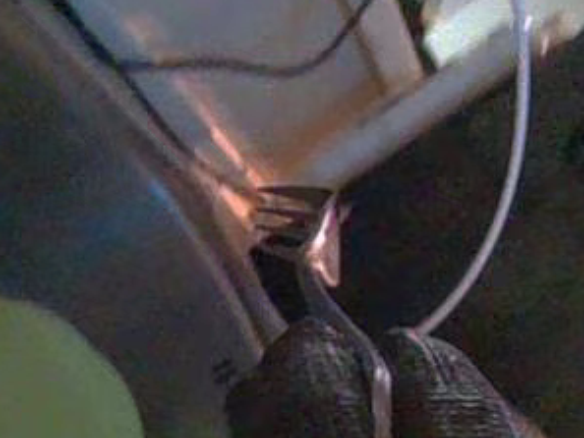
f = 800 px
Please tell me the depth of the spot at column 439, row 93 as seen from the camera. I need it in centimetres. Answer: about 63.4 cm
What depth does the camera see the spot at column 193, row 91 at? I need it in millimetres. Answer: about 674 mm
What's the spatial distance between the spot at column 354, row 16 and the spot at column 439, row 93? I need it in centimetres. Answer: about 10.6 cm
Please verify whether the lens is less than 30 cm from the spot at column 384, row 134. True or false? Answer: false
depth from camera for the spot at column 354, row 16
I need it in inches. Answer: about 26.8 in
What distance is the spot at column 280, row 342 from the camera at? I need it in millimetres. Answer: about 89 mm
